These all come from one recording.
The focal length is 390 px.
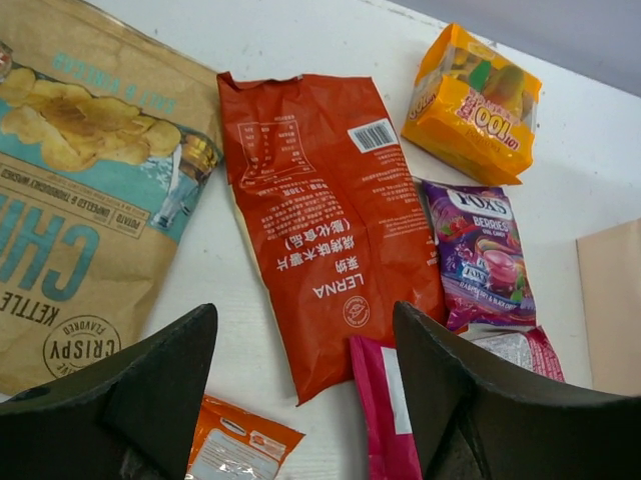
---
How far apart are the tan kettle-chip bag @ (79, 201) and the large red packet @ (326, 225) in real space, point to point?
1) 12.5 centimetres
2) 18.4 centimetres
2
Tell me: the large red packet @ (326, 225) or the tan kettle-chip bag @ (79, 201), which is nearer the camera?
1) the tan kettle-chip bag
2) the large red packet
1
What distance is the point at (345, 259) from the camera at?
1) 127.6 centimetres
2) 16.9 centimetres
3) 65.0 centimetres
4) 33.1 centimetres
4
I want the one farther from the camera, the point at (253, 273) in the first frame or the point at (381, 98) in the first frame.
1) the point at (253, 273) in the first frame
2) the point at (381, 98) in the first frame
2
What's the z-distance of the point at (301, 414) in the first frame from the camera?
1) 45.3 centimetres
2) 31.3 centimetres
2
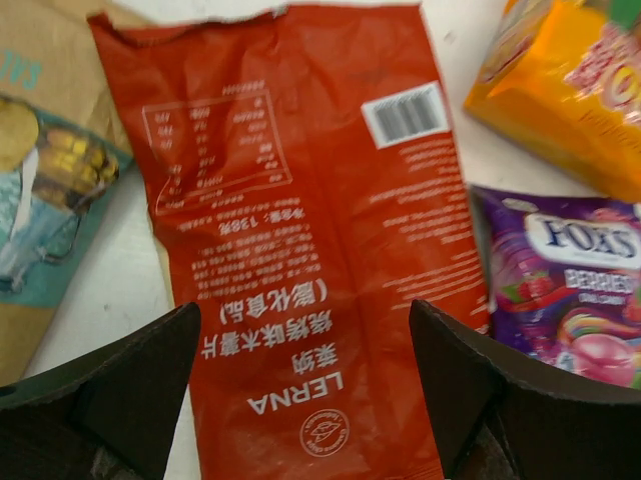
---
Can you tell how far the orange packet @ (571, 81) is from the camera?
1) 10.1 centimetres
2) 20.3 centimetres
2
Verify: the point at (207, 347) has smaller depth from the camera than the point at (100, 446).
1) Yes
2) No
2
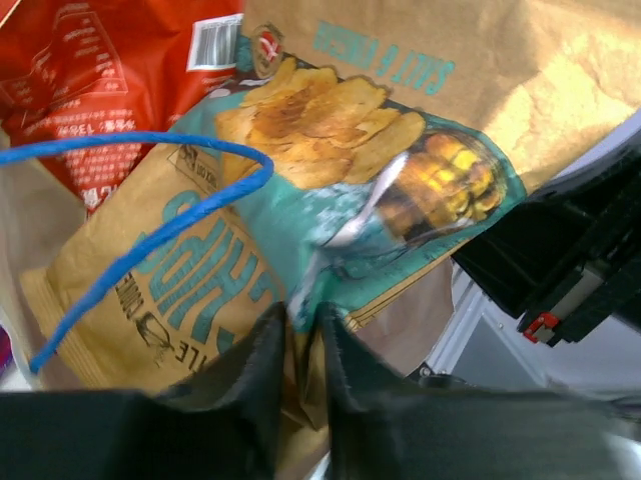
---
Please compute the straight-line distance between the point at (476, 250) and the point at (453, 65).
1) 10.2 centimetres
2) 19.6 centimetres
1
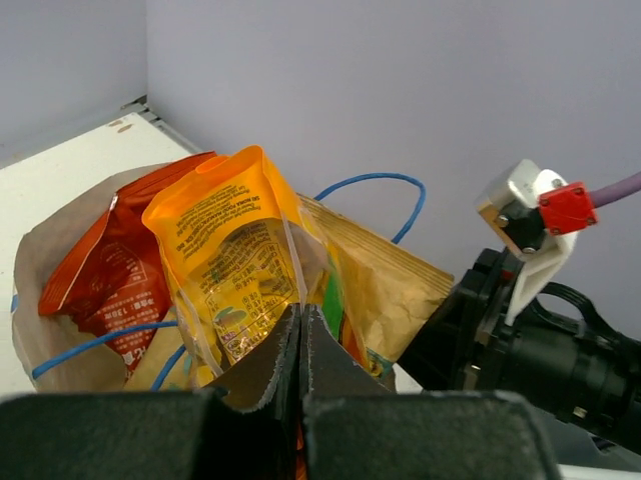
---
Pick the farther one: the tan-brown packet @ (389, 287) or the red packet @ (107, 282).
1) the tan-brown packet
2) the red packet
2
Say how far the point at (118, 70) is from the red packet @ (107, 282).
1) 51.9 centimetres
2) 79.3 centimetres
1
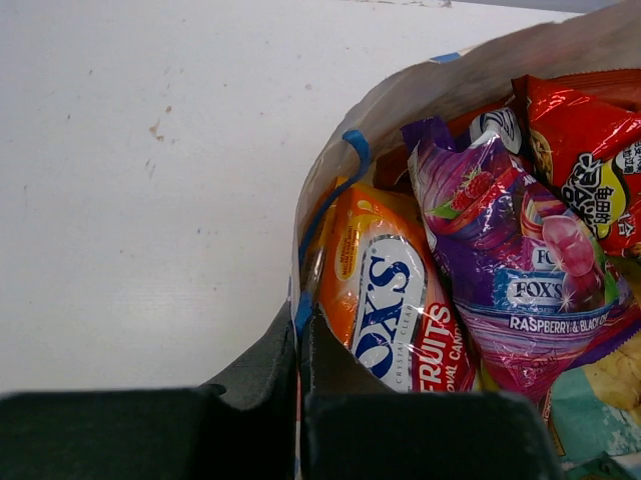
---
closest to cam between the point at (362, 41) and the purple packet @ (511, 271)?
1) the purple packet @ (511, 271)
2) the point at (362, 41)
1
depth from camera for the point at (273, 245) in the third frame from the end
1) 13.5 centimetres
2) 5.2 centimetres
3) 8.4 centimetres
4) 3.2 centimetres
1
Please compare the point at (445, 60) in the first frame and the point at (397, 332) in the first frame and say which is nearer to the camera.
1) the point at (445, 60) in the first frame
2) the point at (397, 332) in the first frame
2
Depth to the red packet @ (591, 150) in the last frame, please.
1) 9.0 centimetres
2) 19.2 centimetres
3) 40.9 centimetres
2
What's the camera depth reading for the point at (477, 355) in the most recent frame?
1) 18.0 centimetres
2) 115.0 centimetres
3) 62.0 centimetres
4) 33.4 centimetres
1
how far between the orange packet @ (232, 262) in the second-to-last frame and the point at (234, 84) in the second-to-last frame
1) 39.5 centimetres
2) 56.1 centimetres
2
